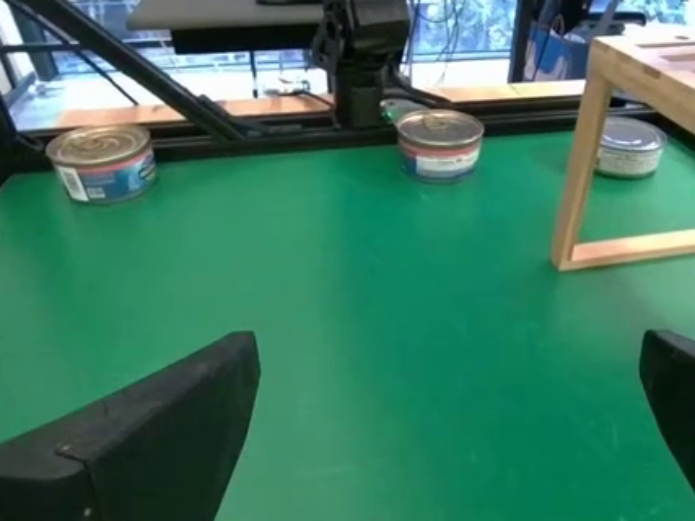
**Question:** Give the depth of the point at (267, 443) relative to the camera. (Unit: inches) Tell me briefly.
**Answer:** Estimated at 11.4 in.

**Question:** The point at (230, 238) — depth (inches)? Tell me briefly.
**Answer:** About 17.7 in.

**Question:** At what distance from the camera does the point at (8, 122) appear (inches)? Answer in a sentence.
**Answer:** That's 20.9 in.

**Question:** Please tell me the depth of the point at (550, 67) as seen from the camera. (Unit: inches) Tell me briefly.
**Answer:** 104.6 in.

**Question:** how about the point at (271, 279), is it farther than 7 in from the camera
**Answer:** yes

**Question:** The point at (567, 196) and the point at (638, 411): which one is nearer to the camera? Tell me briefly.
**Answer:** Going with the point at (638, 411).

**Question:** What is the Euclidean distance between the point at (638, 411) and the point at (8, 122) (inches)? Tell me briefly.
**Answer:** Roughly 23.0 in.

